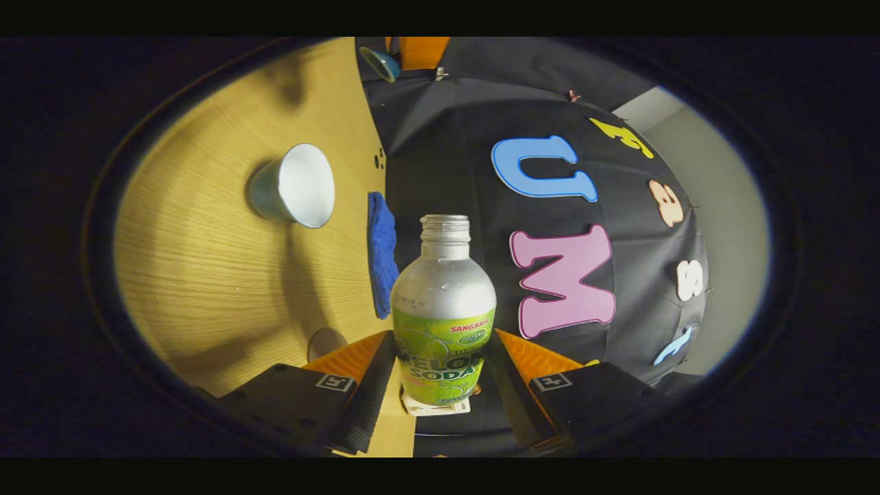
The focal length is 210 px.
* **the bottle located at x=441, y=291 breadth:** 58 millimetres
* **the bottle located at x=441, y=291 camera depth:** 105 millimetres
